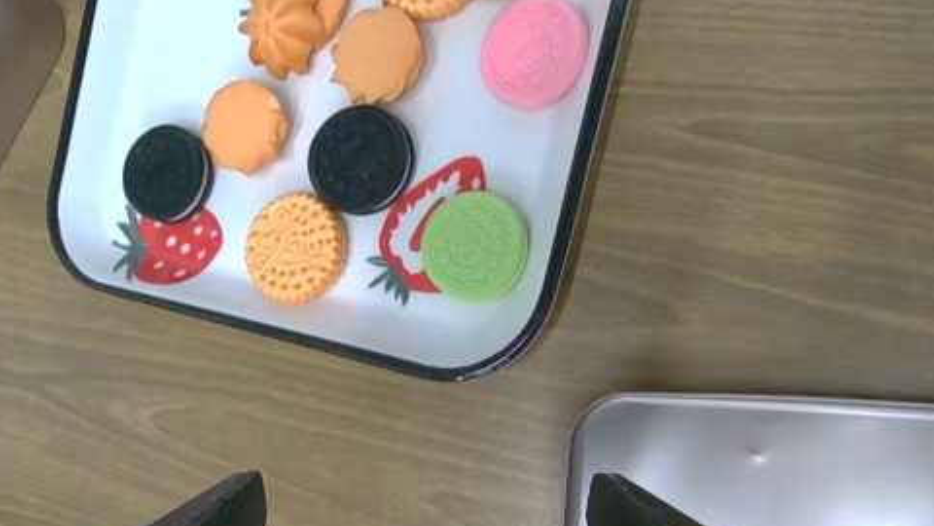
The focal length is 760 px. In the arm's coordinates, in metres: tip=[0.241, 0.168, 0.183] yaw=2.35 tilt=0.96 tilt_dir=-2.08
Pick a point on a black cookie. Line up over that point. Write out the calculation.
Black cookie: at (360, 149)
Going straight down, the gripper lands at: (580, 421)
Offset right in the image ≈ -0.088 m
Offset up in the image ≈ 0.115 m
Image right, in the arm's axes = (cos(yaw), sin(yaw)) = (cos(2.35), sin(2.35)) = (-0.703, 0.711)
Image up, in the arm's axes = (-sin(yaw), cos(yaw)) = (-0.711, -0.703)
Move = offset right × image right + offset up × image up = -0.088 × (-0.703, 0.711) + 0.115 × (-0.711, -0.703) = (-0.020, -0.143) m
New position = tip + move = (0.241, 0.168) + (-0.020, -0.143) = (0.221, 0.025) m
Distance to move = √((-0.020)² + (-0.143)²) = 0.144 m
Lined up to begin with (within 0.02 m)? 0.144 ≥ 0.02, so no
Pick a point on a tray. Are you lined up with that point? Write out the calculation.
Tray: at (160, 41)
Going straight down, the gripper lands at: (580, 421)
Offset right in the image ≈ -0.205 m
Offset up in the image ≈ 0.187 m
Image right, in the arm's axes = (cos(yaw), sin(yaw)) = (cos(2.35), sin(2.35)) = (-0.703, 0.711)
Image up, in the arm's axes = (-sin(yaw), cos(yaw)) = (-0.711, -0.703)
Move = offset right × image right + offset up × image up = -0.205 × (-0.703, 0.711) + 0.187 × (-0.711, -0.703) = (0.011, -0.277) m
New position = tip + move = (0.241, 0.168) + (0.011, -0.277) = (0.252, -0.109) m
Distance to move = √(0.011² + (-0.277)²) = 0.277 m
Lined up (within 0.02 m)? 0.277 ≥ 0.02, so no
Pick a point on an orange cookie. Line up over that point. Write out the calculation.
Orange cookie: at (298, 240)
Going straight down, the gripper lands at: (580, 421)
Offset right in the image ≈ -0.119 m
Offset up in the image ≈ 0.078 m
Image right, in the arm's axes = (cos(yaw), sin(yaw)) = (cos(2.35), sin(2.35)) = (-0.703, 0.711)
Image up, in the arm's axes = (-sin(yaw), cos(yaw)) = (-0.711, -0.703)
Move = offset right × image right + offset up × image up = -0.119 × (-0.703, 0.711) + 0.078 × (-0.711, -0.703) = (0.028, -0.139) m
New position = tip + move = (0.241, 0.168) + (0.028, -0.139) = (0.269, 0.029) m
Distance to move = √(0.028² + (-0.139)²) = 0.142 m
Lined up to begin with (within 0.02 m)? 0.142 ≥ 0.02, so no
